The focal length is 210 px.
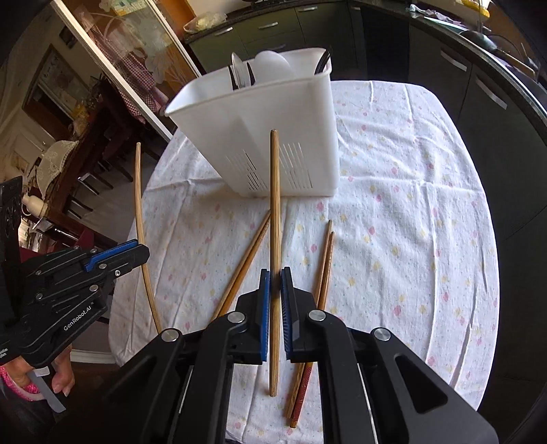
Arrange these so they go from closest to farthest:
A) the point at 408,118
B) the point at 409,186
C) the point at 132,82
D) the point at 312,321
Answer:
the point at 312,321, the point at 409,186, the point at 408,118, the point at 132,82

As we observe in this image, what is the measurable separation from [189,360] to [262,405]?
18.1 cm

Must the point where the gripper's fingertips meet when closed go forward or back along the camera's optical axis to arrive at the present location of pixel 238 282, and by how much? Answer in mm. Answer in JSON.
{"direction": "forward", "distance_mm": 105}

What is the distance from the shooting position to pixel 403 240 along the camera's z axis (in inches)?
7.78

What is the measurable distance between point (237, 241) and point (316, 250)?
9.7 centimetres

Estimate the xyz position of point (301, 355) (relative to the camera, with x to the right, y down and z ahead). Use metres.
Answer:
(0.011, 0.048, 0.067)

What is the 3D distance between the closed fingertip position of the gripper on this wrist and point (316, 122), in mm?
119

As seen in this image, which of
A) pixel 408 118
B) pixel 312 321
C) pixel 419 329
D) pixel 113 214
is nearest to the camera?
pixel 312 321

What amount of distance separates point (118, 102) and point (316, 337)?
5.904ft

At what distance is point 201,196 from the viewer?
31.4cm

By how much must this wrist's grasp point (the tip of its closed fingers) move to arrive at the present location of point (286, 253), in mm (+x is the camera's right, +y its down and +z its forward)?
(15, -5, 104)

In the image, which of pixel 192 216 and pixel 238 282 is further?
pixel 192 216

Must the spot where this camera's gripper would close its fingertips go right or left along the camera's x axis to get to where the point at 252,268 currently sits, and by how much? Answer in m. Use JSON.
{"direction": "left", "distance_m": 0.024}

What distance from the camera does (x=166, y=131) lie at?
1004 millimetres

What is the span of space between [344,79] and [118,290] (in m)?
1.968

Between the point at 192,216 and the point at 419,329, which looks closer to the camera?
the point at 419,329

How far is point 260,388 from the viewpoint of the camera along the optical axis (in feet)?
0.583

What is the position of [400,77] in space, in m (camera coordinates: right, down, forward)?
(0.658, -0.760, 0.726)

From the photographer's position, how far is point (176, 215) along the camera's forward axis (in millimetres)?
317

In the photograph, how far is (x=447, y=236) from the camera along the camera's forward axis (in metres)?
0.178

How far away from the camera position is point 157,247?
0.994ft

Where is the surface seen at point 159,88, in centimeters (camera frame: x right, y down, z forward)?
(-71.0, -86.9, 98.3)

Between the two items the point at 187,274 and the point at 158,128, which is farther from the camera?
the point at 158,128

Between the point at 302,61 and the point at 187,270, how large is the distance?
27.8 cm

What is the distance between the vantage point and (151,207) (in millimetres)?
351

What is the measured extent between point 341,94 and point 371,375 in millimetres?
410

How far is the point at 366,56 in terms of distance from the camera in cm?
102.8
